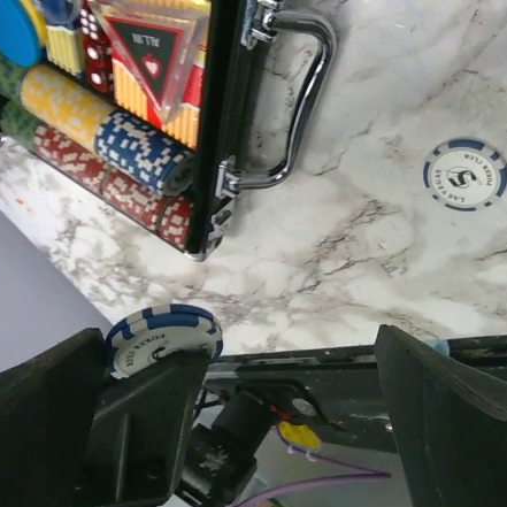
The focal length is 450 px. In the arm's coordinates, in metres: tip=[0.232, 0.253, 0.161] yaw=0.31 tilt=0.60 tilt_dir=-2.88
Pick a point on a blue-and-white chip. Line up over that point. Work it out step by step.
Blue-and-white chip: pixel (466, 173)
Spot straight below the gripper: (410, 136)
Gap right in the picture ≈ 0.032 m
Gap up in the picture ≈ -0.009 m
Picture right, in the arm's axes = (cos(yaw), sin(yaw)) = (cos(0.31), sin(0.31)) = (0.952, 0.305)
Picture up, in the arm's axes = (-sin(yaw), cos(yaw)) = (-0.305, 0.952)
Move = gap right * picture right + gap up * picture up = 0.032 * (0.952, 0.305) + (-0.009) * (-0.305, 0.952) = (0.033, 0.001) m
Goal = tip + move = (0.232, 0.253) + (0.033, 0.001) = (0.265, 0.254) m
Length of the move = sqrt(0.033^2 + 0.001^2) = 0.033 m
Already lined up (within 0.02 m)? 0.033 >= 0.02, so no
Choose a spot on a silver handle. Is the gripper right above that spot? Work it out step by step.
Silver handle: pixel (307, 22)
Spot straight below the gripper: (410, 136)
Gap right in the picture ≈ -0.052 m
Gap up in the picture ≈ 0.051 m
Picture right, in the arm's axes = (cos(yaw), sin(yaw)) = (cos(0.31), sin(0.31)) = (0.952, 0.305)
Picture up, in the arm's axes = (-sin(yaw), cos(yaw)) = (-0.305, 0.952)
Move = gap right * picture right + gap up * picture up = -0.052 * (0.952, 0.305) + 0.051 * (-0.305, 0.952) = (-0.065, 0.033) m
Goal = tip + move = (0.232, 0.253) + (-0.065, 0.033) = (0.167, 0.286) m
Length of the move = sqrt((-0.065)^2 + 0.033^2) = 0.073 m
Lined up (within 0.02 m)? 0.073 >= 0.02, so no
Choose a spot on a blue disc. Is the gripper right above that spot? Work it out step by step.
Blue disc: pixel (6, 22)
Spot straight below the gripper: (410, 136)
Gap right in the picture ≈ -0.252 m
Gap up in the picture ≈ 0.024 m
Picture right, in the arm's axes = (cos(yaw), sin(yaw)) = (cos(0.31), sin(0.31)) = (0.952, 0.305)
Picture up, in the arm's axes = (-sin(yaw), cos(yaw)) = (-0.305, 0.952)
Move = gap right * picture right + gap up * picture up = -0.252 * (0.952, 0.305) + 0.024 * (-0.305, 0.952) = (-0.247, -0.054) m
Goal = tip + move = (0.232, 0.253) + (-0.247, -0.054) = (-0.015, 0.199) m
Length of the move = sqrt((-0.247)^2 + (-0.054)^2) = 0.253 m
Lined up (within 0.02 m)? 0.253 >= 0.02, so no
